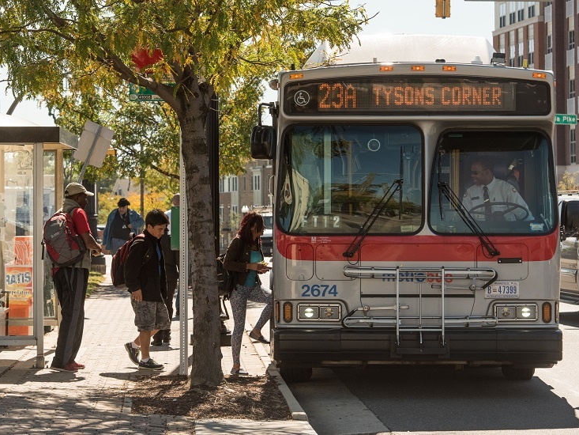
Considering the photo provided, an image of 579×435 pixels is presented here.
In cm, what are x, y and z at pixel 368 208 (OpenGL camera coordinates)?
(70, 8, -993)

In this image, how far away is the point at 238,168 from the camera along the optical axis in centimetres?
3293

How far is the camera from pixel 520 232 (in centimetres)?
990

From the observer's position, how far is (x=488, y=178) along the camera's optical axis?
995 cm

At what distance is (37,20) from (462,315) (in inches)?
186

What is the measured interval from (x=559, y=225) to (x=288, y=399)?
3012 mm

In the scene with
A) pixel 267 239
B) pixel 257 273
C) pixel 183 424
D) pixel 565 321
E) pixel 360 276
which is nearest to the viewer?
pixel 183 424

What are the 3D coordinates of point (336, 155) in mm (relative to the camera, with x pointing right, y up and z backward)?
(414, 551, -9987)

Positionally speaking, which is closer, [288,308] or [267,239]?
[288,308]

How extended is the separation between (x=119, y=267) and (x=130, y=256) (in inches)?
18.6

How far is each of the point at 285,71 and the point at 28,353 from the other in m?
4.74

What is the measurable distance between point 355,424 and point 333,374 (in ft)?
9.82

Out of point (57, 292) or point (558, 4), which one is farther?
point (558, 4)

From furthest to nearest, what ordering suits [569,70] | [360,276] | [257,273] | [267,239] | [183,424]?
[569,70], [267,239], [257,273], [360,276], [183,424]

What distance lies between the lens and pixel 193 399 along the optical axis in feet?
30.6

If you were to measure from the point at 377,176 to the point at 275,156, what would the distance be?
3.28 feet

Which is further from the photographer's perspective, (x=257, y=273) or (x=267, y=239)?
(x=267, y=239)

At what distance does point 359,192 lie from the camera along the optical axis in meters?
9.93

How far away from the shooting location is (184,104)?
10.1m

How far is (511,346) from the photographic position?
963 cm

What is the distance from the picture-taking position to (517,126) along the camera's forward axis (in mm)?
10002

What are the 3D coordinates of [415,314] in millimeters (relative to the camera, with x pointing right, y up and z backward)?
(1098, -841, -9771)

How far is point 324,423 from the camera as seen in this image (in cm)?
905
